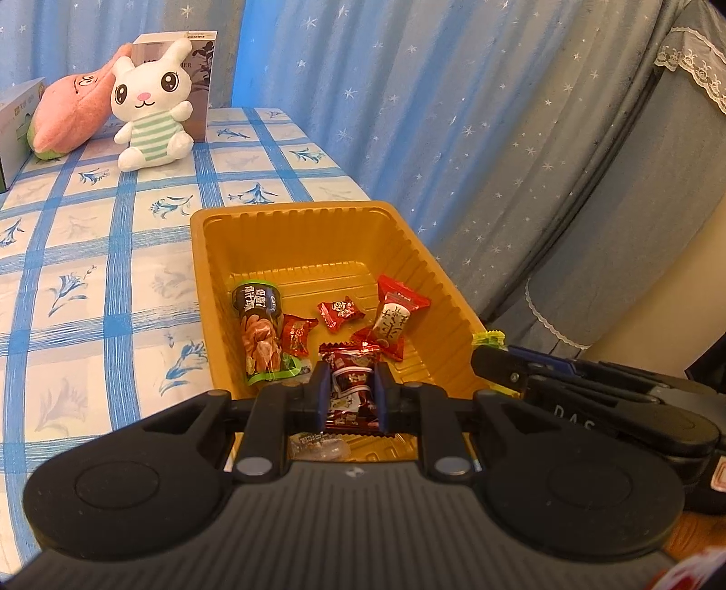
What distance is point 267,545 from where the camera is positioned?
1.56 inches

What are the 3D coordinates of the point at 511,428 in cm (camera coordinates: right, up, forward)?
(3.8, -3.4, 7.1)

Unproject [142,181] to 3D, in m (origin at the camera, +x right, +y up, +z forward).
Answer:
(-0.294, 0.148, 0.390)

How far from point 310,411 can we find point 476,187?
1.098m

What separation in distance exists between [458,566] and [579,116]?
1.193 meters

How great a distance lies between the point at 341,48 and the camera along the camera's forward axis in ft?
1.998

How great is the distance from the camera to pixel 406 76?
661 mm

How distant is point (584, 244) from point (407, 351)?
36.59 inches

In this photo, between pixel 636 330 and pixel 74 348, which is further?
pixel 636 330

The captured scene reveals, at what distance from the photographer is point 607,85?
27.30 inches

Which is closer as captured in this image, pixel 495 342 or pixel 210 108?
pixel 495 342

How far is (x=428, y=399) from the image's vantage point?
9.4 cm

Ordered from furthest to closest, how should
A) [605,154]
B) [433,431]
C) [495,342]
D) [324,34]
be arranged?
[605,154] → [324,34] → [495,342] → [433,431]

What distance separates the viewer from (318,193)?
1.533 feet

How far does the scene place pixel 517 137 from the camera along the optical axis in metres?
0.913

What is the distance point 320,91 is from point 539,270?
97.9 cm

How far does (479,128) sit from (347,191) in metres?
0.601

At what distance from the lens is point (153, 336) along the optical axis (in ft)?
0.848

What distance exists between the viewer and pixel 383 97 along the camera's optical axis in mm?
706

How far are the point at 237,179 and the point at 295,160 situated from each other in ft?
0.383

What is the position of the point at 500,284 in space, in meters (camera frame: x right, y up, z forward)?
(0.592, 0.010, 1.286)

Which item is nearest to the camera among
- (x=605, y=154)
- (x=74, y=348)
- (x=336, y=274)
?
(x=74, y=348)

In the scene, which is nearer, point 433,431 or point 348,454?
point 433,431
